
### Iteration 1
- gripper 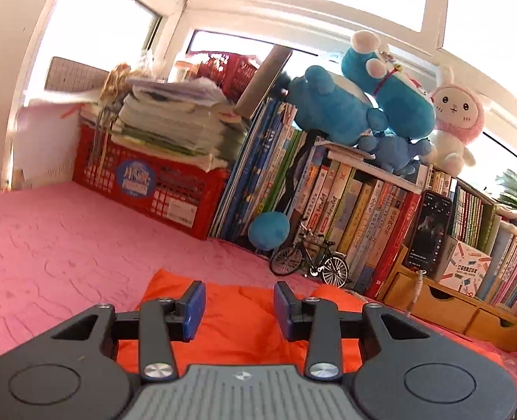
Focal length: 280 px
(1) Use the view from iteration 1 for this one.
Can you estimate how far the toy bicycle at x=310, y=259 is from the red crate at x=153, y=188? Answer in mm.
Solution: 336mm

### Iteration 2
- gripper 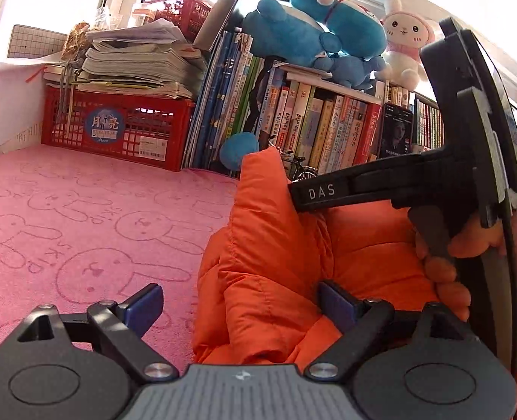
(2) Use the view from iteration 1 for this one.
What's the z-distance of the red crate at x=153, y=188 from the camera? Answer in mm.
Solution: 537mm

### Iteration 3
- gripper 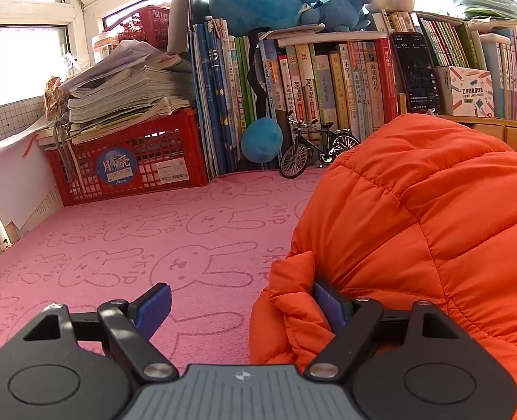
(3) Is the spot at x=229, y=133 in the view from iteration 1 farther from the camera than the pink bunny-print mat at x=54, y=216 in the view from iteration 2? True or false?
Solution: true
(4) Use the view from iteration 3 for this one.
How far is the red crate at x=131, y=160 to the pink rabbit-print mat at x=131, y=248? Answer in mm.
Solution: 254mm

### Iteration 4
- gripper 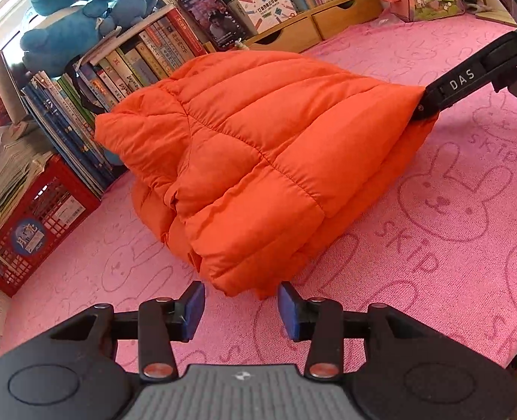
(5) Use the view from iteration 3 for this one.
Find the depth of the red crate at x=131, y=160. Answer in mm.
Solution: 498mm
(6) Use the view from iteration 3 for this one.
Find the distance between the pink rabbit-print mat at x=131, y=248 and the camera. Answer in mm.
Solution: 310mm
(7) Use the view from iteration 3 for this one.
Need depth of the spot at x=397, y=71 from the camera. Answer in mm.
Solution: 435mm
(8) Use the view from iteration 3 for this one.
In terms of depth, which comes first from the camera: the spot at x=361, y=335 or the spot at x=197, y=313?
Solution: the spot at x=361, y=335
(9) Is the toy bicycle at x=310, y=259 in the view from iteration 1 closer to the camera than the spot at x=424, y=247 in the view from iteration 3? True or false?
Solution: false
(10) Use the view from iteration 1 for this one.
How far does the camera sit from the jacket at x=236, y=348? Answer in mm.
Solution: 205mm
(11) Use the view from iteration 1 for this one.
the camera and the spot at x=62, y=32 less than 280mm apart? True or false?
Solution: false
